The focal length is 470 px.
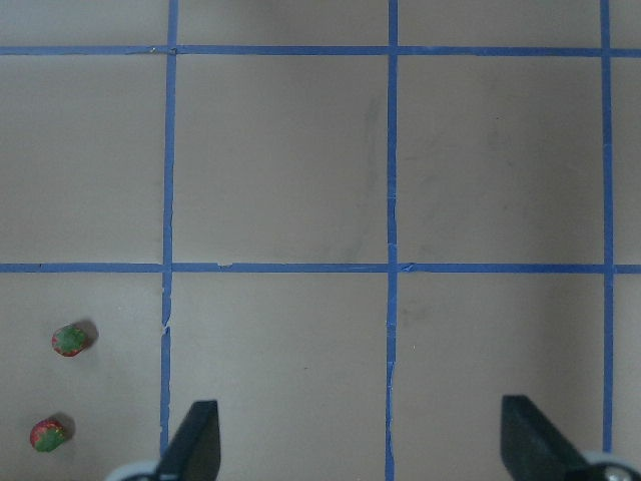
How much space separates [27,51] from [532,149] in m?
0.563

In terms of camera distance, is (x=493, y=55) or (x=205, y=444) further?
(x=493, y=55)

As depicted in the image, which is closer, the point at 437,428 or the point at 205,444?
the point at 205,444

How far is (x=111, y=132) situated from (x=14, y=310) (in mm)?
218

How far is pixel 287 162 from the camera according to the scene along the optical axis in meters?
0.506

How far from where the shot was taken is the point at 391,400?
0.499m

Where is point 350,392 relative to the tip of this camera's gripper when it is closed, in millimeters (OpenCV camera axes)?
(18, 103, 339)

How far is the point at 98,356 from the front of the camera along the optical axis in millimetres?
498

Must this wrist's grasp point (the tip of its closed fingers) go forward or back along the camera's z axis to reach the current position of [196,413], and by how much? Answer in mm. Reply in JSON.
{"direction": "back", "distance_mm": 25}

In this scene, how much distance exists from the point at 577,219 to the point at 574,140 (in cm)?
8.7

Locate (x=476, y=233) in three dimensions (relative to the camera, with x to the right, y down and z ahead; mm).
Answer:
(168, -9, 505)

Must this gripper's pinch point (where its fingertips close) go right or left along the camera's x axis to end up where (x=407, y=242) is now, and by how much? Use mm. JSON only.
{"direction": "right", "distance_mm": 80}

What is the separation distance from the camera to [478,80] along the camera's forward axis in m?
0.510

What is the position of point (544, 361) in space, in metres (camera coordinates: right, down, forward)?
(0.240, 0.129, 0.502)

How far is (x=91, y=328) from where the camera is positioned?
0.499 metres

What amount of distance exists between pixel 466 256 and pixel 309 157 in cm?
20.0

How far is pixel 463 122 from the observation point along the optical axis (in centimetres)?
50.8

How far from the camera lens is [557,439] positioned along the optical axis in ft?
0.384

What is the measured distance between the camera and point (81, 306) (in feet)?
1.639

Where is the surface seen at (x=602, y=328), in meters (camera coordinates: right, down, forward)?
(0.305, 0.093, 0.503)

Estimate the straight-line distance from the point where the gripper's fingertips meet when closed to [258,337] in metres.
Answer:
0.352

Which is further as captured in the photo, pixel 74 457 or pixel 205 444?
pixel 74 457

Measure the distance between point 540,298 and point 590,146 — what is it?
0.175 metres

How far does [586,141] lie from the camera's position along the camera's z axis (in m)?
0.509

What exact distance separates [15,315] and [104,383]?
12.1cm
